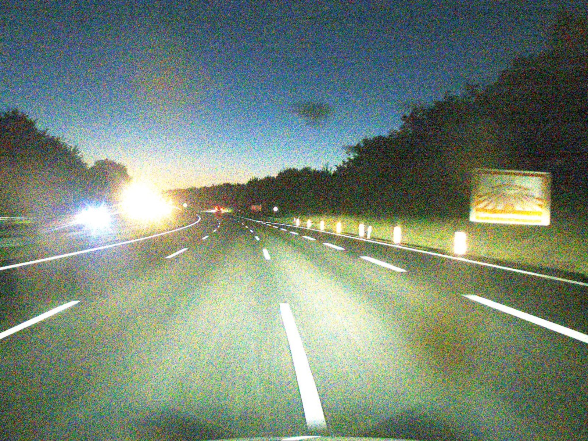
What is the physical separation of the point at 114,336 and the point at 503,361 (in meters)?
4.71

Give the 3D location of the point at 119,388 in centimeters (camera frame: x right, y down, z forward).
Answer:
(-157, 143, 532)

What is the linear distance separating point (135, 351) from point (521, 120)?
91.7 feet

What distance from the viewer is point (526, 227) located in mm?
30255

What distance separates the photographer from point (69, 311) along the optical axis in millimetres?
9476

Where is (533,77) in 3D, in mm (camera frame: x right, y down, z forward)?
(13142, -7496, 32724)

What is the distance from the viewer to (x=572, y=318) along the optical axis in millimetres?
9585

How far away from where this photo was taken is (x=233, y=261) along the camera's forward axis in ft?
67.5

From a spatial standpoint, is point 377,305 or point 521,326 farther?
point 377,305

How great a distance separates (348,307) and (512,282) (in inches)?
247

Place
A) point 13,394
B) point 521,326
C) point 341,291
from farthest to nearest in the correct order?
point 341,291 → point 521,326 → point 13,394

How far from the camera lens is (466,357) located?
6.69 m

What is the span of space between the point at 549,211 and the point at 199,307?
24412 millimetres

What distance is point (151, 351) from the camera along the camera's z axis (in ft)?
22.3

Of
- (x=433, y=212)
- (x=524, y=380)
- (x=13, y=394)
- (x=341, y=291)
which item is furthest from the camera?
(x=433, y=212)

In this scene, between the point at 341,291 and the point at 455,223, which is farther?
the point at 455,223

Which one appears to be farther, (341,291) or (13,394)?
(341,291)

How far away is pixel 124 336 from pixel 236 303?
10.7 ft

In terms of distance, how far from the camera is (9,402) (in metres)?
4.91

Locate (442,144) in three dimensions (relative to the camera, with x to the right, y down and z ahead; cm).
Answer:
(1322, -649, 5293)

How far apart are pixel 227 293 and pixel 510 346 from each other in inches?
247

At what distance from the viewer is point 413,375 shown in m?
5.85

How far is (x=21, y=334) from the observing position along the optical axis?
7.58 metres
